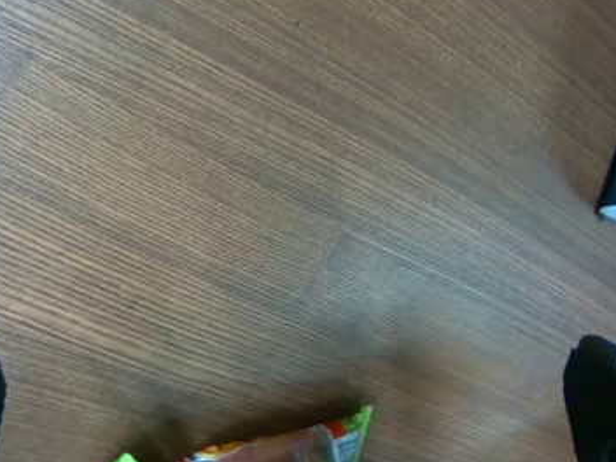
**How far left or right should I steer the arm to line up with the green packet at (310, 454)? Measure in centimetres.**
right 1.2 centimetres

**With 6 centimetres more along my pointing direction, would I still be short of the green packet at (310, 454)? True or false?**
true

